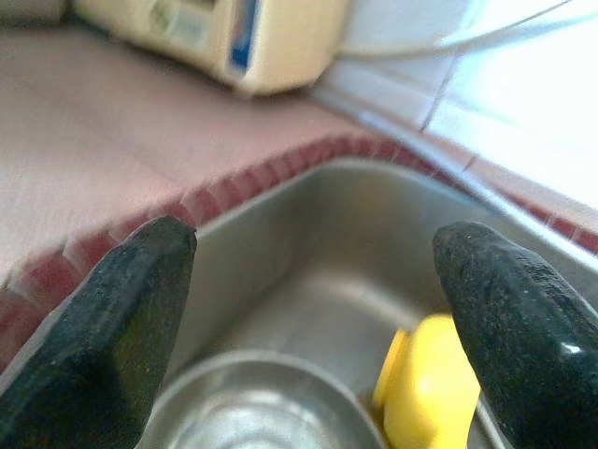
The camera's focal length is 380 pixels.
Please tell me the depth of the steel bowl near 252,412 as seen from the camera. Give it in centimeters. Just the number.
26.3

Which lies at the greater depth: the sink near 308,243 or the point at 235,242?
sink near 308,243

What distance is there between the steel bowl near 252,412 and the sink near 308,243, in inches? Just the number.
5.6

